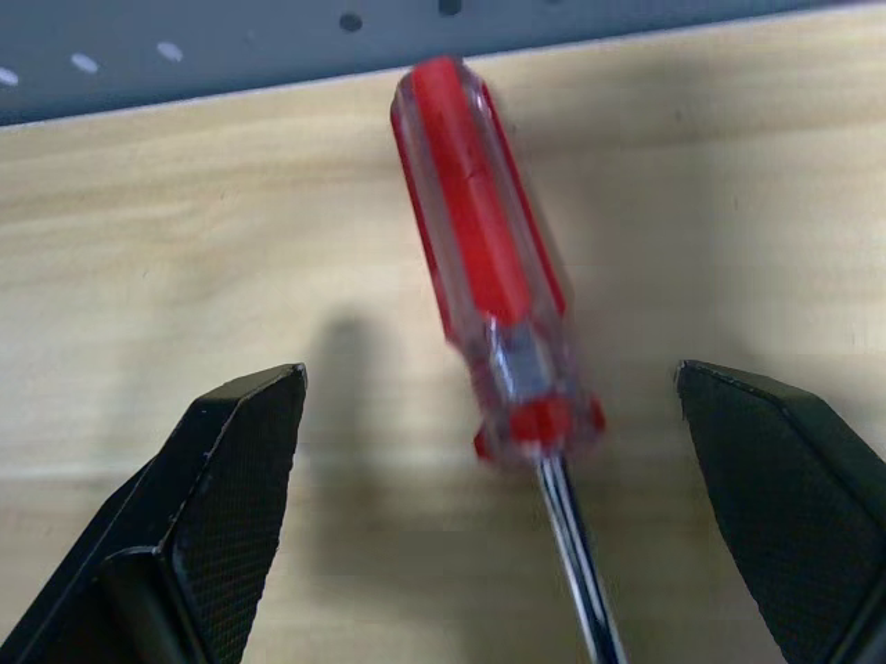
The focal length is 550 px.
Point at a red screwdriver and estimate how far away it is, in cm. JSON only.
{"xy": [496, 289], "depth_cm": 10.1}
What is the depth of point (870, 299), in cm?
10.8
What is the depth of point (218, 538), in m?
0.066
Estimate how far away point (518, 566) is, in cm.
10.1
